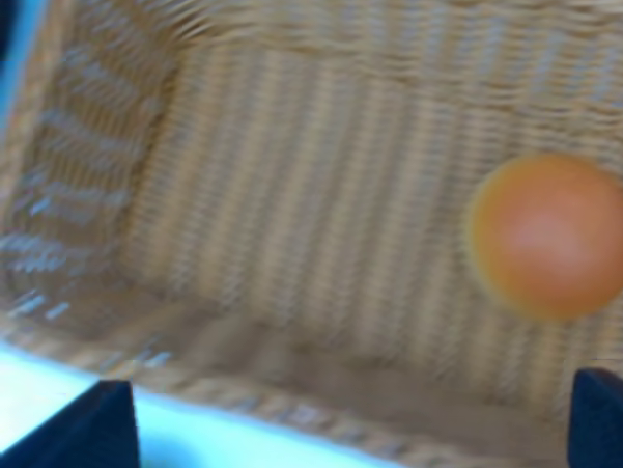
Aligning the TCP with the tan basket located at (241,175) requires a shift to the left.
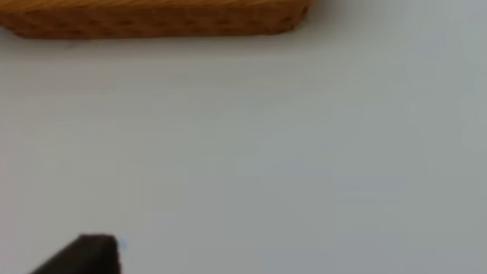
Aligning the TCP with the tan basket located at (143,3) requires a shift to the left.
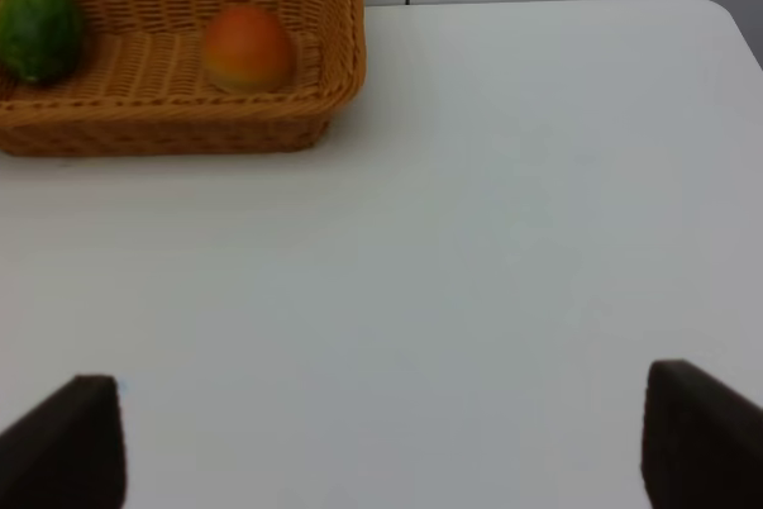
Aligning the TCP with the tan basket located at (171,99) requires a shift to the left.
